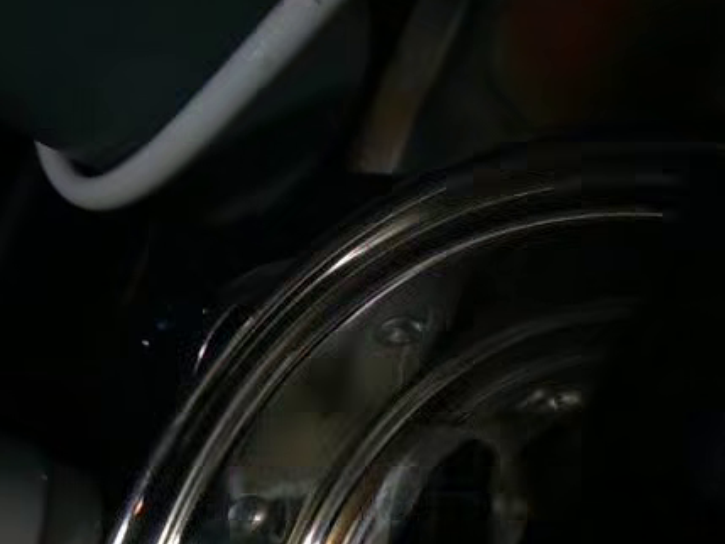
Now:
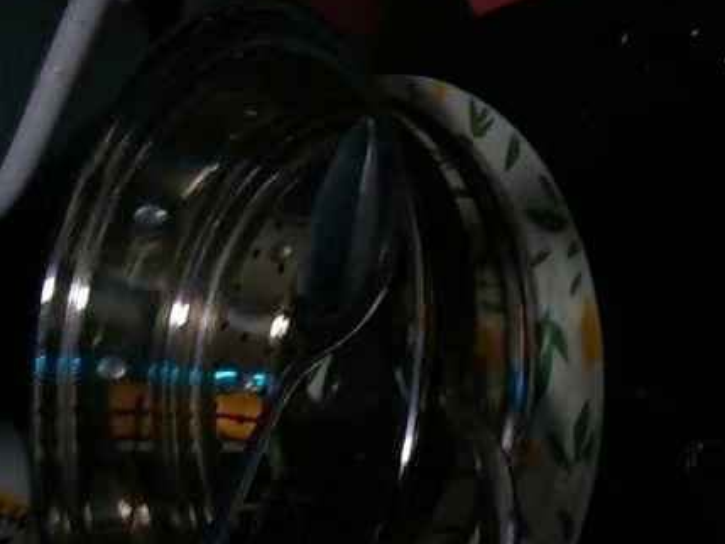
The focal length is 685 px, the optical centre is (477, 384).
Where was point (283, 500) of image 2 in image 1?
on the gripper
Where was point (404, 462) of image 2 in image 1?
out of view
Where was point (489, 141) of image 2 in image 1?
out of view
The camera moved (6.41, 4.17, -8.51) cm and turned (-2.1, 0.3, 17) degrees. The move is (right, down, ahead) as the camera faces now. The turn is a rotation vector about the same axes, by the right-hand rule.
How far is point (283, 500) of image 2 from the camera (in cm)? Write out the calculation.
Same point in image 1: it moves with the camera, so can't triangulate
Estimated depth ≈ 8.4 cm
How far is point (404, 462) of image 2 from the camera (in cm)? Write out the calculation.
Same point in image 1: out of view, so can't triangulate
Estimated depth ≈ 10.5 cm
